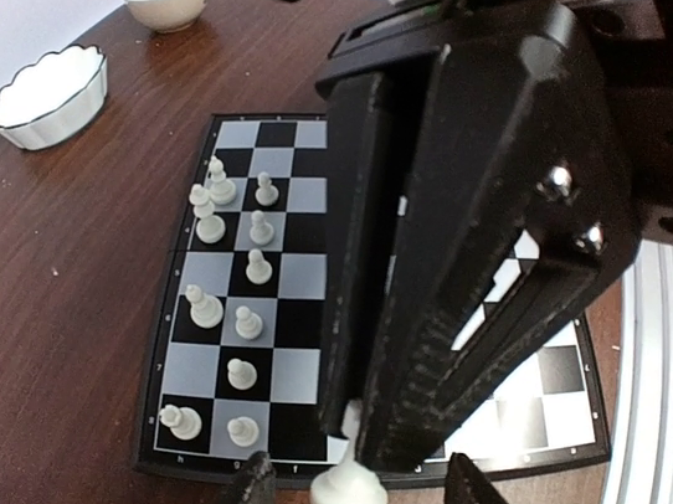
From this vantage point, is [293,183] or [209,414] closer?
[209,414]

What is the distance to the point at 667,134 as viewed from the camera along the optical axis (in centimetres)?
5.9

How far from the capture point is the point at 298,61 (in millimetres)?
412

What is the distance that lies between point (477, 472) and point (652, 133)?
78 millimetres

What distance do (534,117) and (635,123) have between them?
0.030 m

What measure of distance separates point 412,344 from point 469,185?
2.7cm

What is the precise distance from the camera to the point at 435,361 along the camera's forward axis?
7.0 centimetres

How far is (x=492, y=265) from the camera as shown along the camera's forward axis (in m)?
0.065

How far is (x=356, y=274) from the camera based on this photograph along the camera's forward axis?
0.083 meters

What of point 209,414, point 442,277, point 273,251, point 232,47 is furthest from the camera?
point 232,47

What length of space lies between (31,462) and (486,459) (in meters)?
0.281

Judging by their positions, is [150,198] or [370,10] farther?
[370,10]

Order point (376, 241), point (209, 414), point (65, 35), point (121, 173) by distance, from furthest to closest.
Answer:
point (65, 35)
point (121, 173)
point (209, 414)
point (376, 241)

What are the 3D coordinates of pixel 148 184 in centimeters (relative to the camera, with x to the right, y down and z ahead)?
(-15.5, -5.6, 31.9)

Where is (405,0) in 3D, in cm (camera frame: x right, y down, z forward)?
(1.7, -6.3, 9.1)

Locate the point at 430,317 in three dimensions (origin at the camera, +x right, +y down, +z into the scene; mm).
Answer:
(15, 10, 65)

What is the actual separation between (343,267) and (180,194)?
0.868ft

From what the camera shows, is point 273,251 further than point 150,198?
No

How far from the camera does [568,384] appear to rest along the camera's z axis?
0.719 feet

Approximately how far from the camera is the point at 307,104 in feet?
1.216

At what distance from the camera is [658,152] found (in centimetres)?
6.4

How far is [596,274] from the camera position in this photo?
7.9cm

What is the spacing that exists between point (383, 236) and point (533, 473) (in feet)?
0.644
